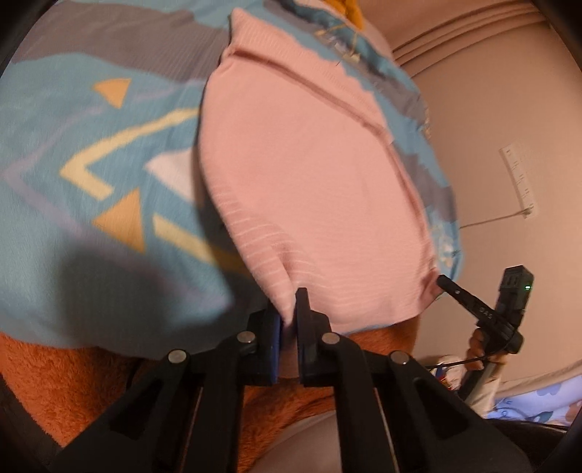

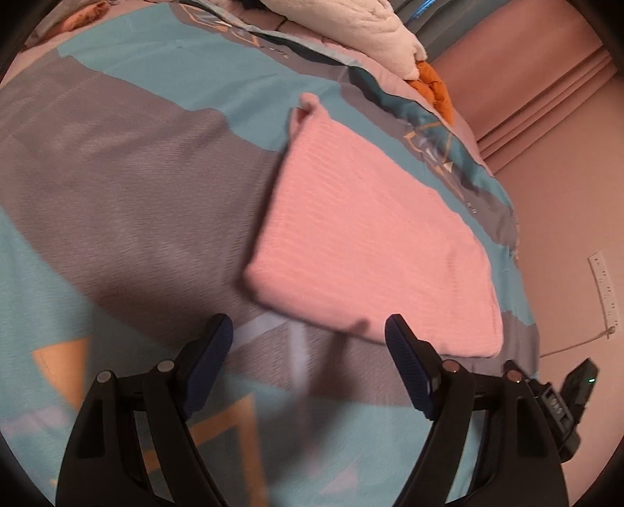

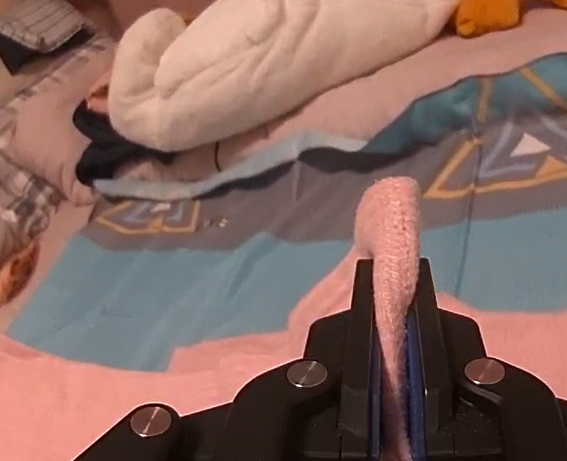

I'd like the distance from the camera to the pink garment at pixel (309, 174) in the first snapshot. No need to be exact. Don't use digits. one hundred ninety-one millimetres
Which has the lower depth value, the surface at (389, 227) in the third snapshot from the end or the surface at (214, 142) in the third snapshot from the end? the surface at (214, 142) in the third snapshot from the end
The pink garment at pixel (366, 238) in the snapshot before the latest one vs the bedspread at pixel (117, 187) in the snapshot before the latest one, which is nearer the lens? the bedspread
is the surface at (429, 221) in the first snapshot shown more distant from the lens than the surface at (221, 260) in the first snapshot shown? yep
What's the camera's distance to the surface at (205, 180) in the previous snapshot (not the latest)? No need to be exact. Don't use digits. one hundred thirty-six millimetres
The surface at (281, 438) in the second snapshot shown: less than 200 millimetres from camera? yep
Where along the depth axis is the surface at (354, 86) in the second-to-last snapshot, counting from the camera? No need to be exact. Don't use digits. three hundred eighty-nine millimetres
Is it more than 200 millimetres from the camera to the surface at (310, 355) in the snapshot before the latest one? nope
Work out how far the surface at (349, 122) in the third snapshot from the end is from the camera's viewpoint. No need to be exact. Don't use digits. two hundred ninety-three millimetres
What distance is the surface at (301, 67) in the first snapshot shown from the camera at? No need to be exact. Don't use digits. two hundred forty millimetres
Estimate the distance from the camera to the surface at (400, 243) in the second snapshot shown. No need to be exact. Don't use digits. one hundred ninety-eight millimetres
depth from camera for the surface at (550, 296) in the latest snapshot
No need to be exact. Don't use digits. three hundred thirty millimetres
